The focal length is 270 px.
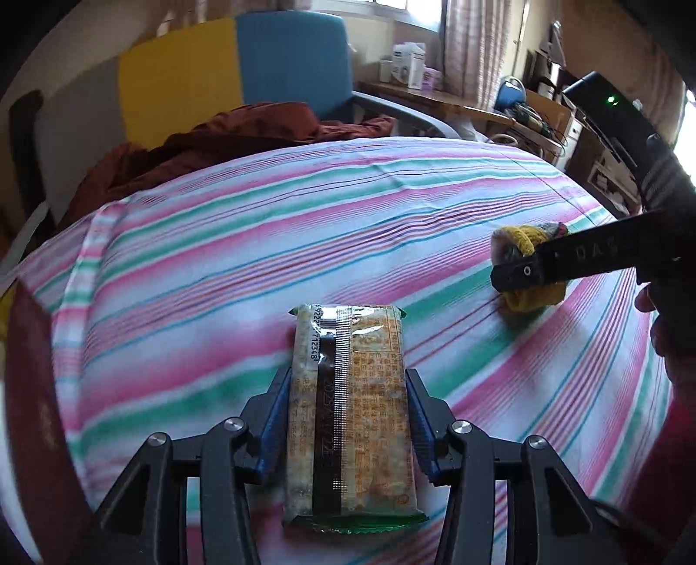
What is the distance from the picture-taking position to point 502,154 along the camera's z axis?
40.2 cm

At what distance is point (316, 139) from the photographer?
39.5 centimetres

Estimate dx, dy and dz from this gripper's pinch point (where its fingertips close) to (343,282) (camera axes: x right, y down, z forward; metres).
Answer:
(-0.002, -0.048, 0.036)

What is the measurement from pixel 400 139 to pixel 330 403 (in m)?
0.409

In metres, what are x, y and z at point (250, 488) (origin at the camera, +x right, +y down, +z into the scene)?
(-0.041, 0.079, 0.089)

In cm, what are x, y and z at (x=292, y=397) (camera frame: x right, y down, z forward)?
(-2.1, 3.6, 9.7)

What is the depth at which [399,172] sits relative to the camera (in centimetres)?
27.4

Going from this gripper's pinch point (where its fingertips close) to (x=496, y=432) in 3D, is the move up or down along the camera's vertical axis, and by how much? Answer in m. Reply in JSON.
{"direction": "down", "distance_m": 0.031}

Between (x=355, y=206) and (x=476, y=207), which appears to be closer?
(x=355, y=206)

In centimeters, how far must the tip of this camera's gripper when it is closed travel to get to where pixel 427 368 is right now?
4.3

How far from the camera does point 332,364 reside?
0.107 metres

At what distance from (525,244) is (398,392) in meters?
0.118

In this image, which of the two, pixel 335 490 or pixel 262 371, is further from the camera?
pixel 262 371

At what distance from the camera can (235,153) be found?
0.338m

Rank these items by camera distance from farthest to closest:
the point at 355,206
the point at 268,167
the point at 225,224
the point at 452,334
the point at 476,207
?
the point at 268,167 > the point at 476,207 > the point at 355,206 > the point at 225,224 > the point at 452,334

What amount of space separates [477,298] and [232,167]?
0.294 meters

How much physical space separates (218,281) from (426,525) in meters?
0.178

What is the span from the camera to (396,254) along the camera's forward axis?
18.6 centimetres

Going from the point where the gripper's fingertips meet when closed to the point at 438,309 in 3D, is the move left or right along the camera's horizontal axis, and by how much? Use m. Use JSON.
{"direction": "right", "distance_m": 0.057}

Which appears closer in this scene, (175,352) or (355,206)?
(175,352)

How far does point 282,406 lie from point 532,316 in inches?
6.80

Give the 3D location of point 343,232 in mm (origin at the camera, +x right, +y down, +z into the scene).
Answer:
(-2, -54, 198)

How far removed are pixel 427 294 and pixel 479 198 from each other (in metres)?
0.176

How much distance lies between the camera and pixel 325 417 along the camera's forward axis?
92mm

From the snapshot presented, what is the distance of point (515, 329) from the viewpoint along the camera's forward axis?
0.493 feet

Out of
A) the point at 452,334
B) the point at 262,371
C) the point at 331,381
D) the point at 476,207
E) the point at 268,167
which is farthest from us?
the point at 268,167

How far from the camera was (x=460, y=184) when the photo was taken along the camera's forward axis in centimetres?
27.5
